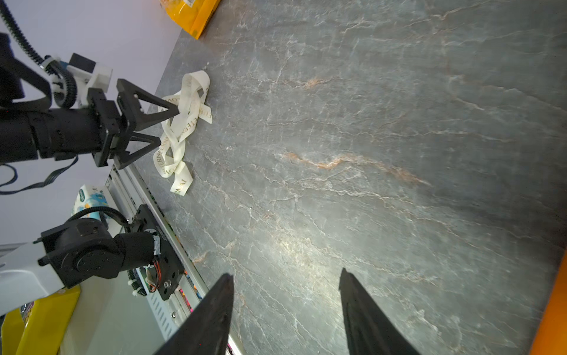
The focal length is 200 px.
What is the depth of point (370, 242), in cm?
21.6
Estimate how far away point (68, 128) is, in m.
0.246
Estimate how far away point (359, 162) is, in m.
0.233
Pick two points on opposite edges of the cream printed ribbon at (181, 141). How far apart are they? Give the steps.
Physical span ≈ 21.7 cm
Edge pixels: (173, 192), (193, 72)
Span in the image = sqrt((193 - 173)^2 + (192 - 72)^2) = 122 px
